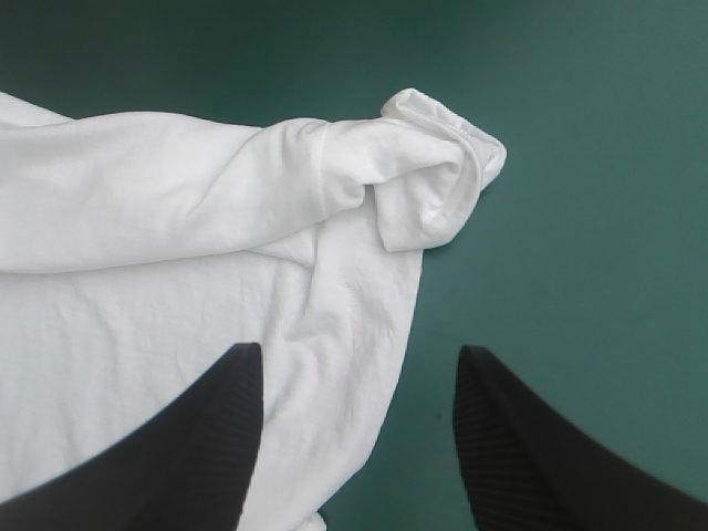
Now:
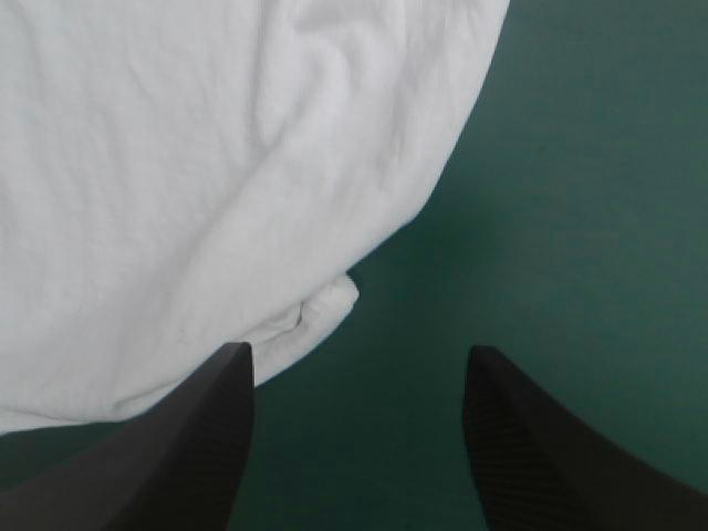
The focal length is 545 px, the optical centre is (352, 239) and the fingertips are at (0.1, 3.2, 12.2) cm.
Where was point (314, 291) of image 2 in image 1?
[296, 525]
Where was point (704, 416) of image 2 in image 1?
out of view
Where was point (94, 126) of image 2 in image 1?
[148, 406]
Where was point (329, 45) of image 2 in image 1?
[305, 350]
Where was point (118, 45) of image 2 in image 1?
[171, 352]
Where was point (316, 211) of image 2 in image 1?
[298, 465]
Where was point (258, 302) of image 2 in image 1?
out of view
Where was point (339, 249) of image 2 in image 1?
[312, 493]
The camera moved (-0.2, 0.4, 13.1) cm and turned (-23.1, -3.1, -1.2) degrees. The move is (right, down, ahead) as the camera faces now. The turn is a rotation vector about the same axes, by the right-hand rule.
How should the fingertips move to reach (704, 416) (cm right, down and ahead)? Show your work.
Match in image 1: out of view, so can't triangulate
Depth by eye ≈ 22.3 cm
Right of the camera ≈ 14.2 cm
Down from the camera ≈ 7.2 cm
From the fingertips = (right, down, depth) - fingertips = (14.2, 7.2, 22.3) - (0.1, 3.2, 12.2) = (14.1, 4.0, 10.1) cm
Between the fingers? no
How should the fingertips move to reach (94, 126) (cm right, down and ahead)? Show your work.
Match in image 1: (148, 406)
Lens distortion: small
Without the rotation = (148, 406) rotated by (23.1, 3.1, 1.2) degrees = (187, 176)
Parallax in x = 187 - 94 = 93 px
Pixels from centre = 187 - 352 = -165 px
Depth = (focal length * move right - pixels from centre * move ahead) / parallax = (545 * (-0.2) - (-165) * 13.1) / 93 = (-109 - (-2161.5)) / 93 = 2052.5 / 93 = 22.1 cm
Right of the camera = (x - centre x) * depth / focal length = (94 - 352) * 22.1 / 545 = -10.5 cm
Down from the camera = (y - centre y) * depth / focal length = (126 - 239) * 22.1 / 545 = -4.6 cm
From the fingertips = (right, down, depth) - fingertips = (-10.5, -4.6, 22.1) - (0.1, 3.2, 12.2) = (-10.6, -7.8, 9.9) cm
Between the fingers? no
